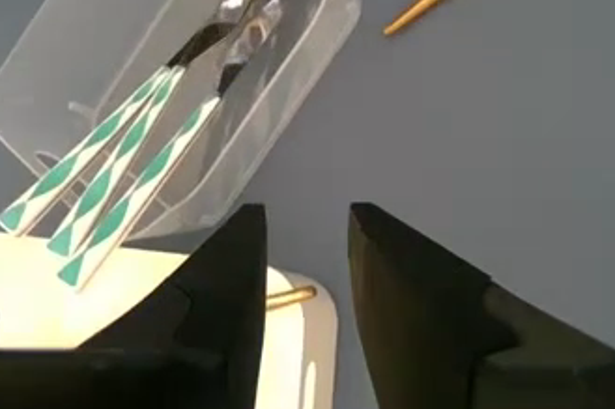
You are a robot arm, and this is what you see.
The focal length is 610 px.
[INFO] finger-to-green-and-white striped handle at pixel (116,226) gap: 187 mm.
